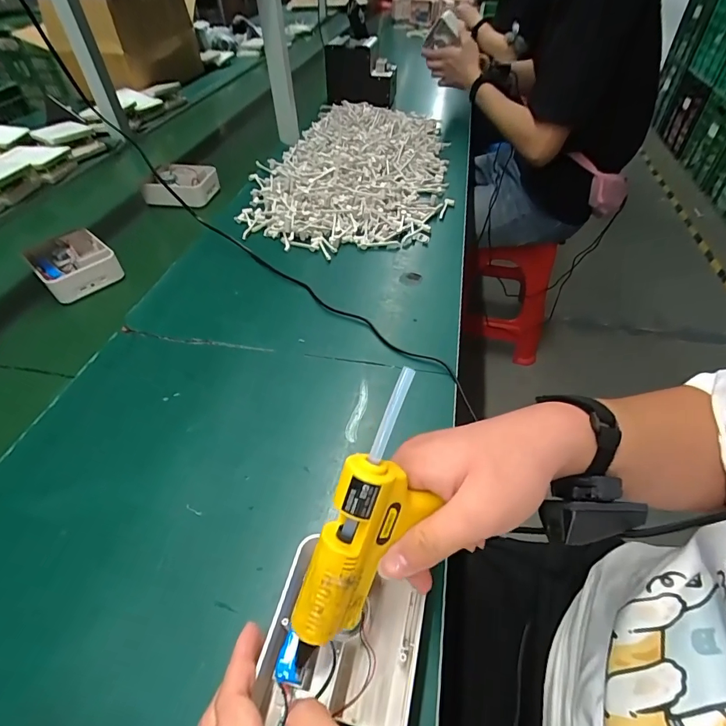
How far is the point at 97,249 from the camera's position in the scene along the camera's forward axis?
653 mm

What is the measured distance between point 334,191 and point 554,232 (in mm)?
737

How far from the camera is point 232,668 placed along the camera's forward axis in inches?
10.03

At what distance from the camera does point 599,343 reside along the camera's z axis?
1567mm

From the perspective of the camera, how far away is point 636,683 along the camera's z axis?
296mm

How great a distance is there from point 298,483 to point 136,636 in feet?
0.534

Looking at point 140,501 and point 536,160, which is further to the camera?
point 536,160

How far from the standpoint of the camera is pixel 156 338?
53.4cm

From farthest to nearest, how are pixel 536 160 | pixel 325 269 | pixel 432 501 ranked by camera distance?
pixel 536 160
pixel 325 269
pixel 432 501

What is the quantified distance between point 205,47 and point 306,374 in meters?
1.858

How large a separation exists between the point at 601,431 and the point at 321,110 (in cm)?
119.7

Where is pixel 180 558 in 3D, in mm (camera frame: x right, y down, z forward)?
(-153, 164, 349)

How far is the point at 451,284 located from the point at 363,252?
0.512 feet

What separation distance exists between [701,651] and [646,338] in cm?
156.7

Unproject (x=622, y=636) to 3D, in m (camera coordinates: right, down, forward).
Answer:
(0.206, 0.217, 0.324)

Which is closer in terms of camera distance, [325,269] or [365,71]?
[325,269]

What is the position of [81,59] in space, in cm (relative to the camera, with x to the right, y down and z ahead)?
(-62.9, -68.0, 93.2)

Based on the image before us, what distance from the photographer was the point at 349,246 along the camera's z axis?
680 millimetres

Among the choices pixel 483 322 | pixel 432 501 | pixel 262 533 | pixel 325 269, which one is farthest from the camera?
pixel 483 322

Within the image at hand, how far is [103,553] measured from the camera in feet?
1.169

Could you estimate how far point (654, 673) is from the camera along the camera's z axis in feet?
0.963

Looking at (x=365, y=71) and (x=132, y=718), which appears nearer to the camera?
(x=132, y=718)

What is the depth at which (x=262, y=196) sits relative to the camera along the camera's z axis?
782 mm
